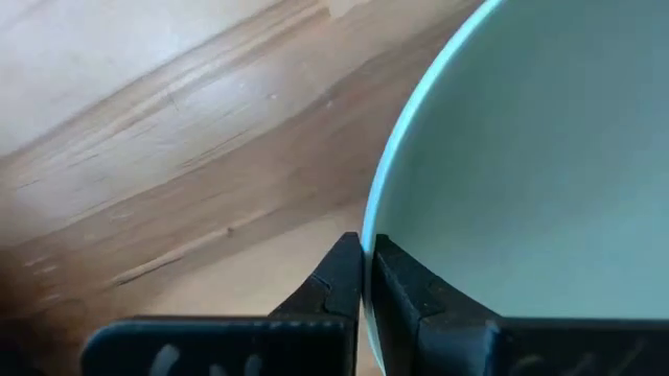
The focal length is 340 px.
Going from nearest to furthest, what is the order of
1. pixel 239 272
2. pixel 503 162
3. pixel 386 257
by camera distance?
pixel 386 257, pixel 503 162, pixel 239 272

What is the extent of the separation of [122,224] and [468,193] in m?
0.12

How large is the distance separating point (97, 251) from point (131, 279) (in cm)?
1.6

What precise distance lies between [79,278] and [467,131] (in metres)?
0.15

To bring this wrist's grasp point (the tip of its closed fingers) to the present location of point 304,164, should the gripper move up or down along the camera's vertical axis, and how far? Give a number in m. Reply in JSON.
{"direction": "up", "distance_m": 0.028}

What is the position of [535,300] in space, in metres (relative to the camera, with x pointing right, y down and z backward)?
(0.078, 0.043, -0.132)

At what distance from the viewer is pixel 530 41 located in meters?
0.10

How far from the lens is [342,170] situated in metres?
0.12

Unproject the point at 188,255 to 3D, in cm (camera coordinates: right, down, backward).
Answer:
(-5.7, 2.5, -13.0)

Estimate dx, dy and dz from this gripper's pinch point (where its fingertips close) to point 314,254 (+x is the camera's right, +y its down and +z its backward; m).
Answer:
(-0.019, 0.006, -0.022)

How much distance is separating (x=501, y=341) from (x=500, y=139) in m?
0.09

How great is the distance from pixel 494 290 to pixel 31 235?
175 millimetres

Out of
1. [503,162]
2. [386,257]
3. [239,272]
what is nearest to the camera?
[386,257]

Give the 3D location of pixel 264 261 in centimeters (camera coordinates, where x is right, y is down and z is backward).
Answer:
(-2.8, 2.8, -13.2)

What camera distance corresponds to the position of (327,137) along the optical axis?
114 mm

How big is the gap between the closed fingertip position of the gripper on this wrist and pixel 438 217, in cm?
2.6

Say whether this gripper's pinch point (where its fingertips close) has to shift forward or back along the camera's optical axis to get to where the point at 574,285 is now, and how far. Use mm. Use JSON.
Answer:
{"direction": "forward", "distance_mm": 24}

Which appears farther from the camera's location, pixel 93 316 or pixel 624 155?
pixel 93 316

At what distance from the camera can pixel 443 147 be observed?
0.341 feet

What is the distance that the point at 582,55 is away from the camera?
101 mm

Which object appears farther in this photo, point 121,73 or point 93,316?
point 93,316

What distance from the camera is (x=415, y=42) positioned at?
0.341 feet

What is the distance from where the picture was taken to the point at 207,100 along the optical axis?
0.11 metres

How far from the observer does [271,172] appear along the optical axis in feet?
0.39

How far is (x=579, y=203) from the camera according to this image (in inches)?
4.83

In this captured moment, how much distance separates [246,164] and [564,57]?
0.11m

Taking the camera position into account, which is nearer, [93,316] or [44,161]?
[44,161]
